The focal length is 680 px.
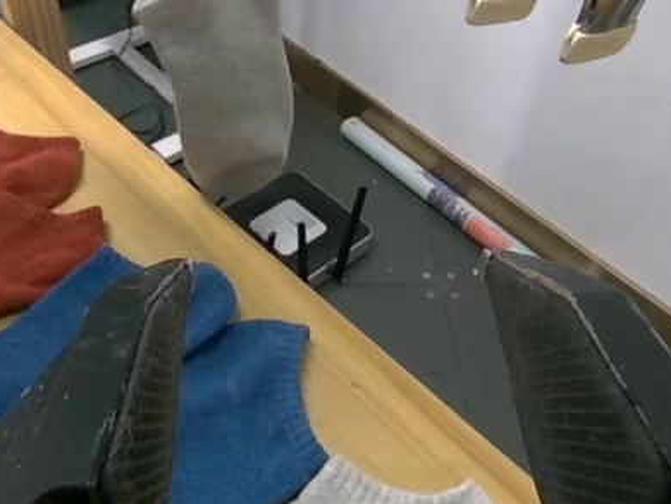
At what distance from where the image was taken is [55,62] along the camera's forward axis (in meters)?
0.57

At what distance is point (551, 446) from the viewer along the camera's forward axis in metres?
0.08

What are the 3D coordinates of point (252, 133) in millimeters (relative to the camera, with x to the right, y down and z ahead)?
(-55, -78, 436)

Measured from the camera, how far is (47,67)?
488mm

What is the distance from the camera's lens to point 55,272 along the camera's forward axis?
1.180 ft

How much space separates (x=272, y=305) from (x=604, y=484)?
0.29 m

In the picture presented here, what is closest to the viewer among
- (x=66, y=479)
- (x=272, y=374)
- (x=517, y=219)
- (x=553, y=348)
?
(x=66, y=479)

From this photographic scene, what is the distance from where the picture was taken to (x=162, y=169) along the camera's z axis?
0.42m

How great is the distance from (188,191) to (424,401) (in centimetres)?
18.6

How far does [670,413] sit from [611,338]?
10 mm

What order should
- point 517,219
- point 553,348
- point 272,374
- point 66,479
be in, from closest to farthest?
point 66,479 < point 553,348 < point 272,374 < point 517,219

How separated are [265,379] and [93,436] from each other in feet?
0.84

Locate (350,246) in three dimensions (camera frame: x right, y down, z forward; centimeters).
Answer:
(2.4, -1.0, 123.8)

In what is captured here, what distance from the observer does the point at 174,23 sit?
35.7 cm

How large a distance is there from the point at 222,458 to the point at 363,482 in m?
0.06

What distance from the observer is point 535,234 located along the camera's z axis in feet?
4.36

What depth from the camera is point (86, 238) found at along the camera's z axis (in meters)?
0.38

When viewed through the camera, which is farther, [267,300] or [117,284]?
[267,300]

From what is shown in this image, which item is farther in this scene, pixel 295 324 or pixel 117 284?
pixel 295 324

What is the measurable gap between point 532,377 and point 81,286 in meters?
0.30

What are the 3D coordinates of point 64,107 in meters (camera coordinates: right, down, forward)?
(-0.192, -0.102, 0.456)

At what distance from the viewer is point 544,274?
8.9 centimetres

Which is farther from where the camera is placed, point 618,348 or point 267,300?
point 267,300
